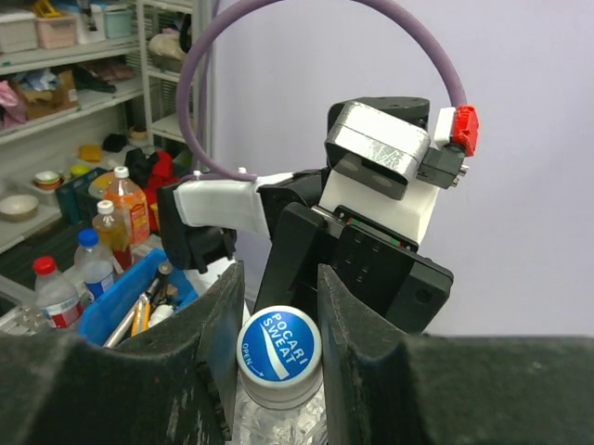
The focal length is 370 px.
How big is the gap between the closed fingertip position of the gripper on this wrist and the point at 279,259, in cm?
5.1

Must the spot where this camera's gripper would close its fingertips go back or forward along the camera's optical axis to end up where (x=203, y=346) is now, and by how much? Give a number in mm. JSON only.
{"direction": "back", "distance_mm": 75}

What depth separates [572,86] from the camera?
473 millimetres

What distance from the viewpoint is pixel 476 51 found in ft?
1.608

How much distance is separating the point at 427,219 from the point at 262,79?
0.504 metres

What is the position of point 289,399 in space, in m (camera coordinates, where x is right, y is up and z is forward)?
(-0.003, -0.053, 0.111)

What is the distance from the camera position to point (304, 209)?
0.193 metres

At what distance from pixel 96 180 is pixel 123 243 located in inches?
61.21

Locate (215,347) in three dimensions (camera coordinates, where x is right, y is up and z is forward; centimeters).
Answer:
(-1.9, -2.7, 8.1)

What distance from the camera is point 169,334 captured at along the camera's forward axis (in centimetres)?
7.9

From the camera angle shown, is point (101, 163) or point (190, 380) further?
point (101, 163)

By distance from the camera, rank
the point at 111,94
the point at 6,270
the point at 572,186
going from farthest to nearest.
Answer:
the point at 111,94, the point at 6,270, the point at 572,186

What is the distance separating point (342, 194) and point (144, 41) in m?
2.376

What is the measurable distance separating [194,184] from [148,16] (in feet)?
7.050

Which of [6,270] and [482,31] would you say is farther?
[6,270]

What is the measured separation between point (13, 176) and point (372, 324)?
2667 millimetres

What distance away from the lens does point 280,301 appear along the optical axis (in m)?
0.205

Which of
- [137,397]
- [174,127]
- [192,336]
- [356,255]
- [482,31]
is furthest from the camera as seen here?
[174,127]

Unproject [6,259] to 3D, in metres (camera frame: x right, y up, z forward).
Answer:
(-1.534, -0.178, 1.881)

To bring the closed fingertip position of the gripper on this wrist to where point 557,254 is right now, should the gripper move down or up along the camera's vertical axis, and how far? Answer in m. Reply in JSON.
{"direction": "down", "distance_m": 0.029}

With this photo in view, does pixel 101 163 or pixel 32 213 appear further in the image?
pixel 101 163

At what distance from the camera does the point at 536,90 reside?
48.8 cm

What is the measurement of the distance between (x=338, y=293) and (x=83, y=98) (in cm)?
251.1

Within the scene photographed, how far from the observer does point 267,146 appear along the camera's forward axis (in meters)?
0.675

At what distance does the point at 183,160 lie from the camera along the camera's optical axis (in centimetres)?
252.5

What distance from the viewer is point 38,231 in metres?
2.058

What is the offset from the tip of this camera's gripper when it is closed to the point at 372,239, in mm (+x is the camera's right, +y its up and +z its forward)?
(42, 12, 34)
